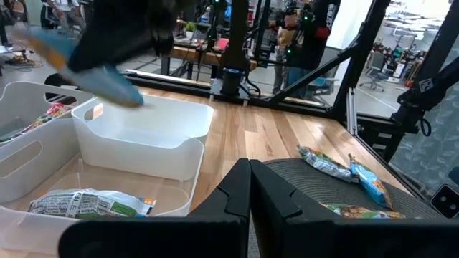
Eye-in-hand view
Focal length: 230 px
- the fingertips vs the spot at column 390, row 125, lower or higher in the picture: lower
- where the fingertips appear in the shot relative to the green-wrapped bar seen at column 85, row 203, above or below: above
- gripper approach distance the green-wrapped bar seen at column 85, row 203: 110 millimeters
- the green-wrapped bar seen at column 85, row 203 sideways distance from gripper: 168 millimeters left
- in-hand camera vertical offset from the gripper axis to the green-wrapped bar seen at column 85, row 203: 103 millimeters down
